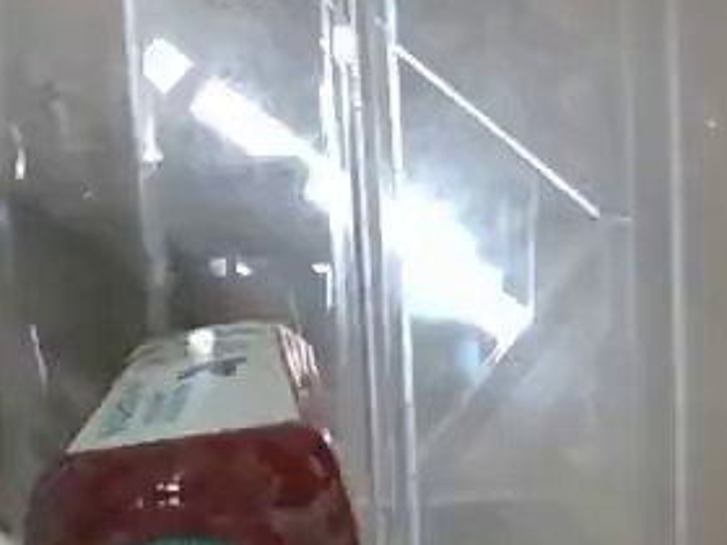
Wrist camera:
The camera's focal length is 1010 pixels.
The distance between the lens and point (479, 463) is 456 millimetres.
The distance between the lens and point (183, 291) is 432 millimetres.
The range from the camera to point (520, 315) is 452 millimetres.
From where the picture was taken, point (388, 426) is about 449 millimetres away.
